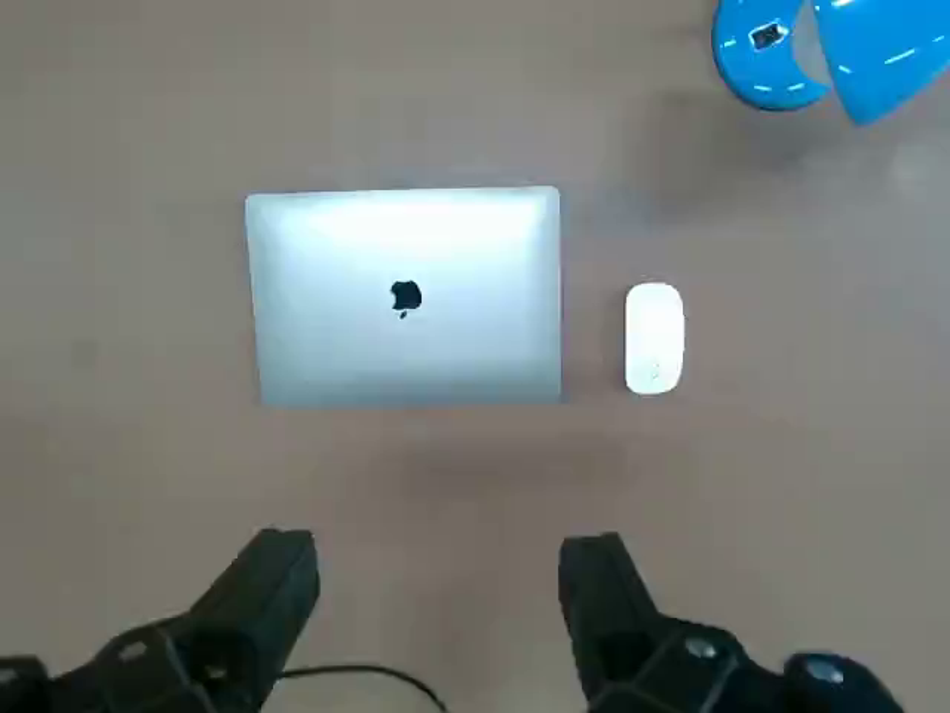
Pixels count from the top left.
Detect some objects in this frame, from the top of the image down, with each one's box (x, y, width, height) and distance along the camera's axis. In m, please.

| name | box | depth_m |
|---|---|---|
| blue plastic object | [712, 0, 116, 110] | 0.529 |
| blue plastic object | [813, 0, 137, 125] | 0.279 |
| silver laptop | [246, 187, 315, 220] | 0.570 |
| white computer mouse | [625, 282, 61, 113] | 0.572 |

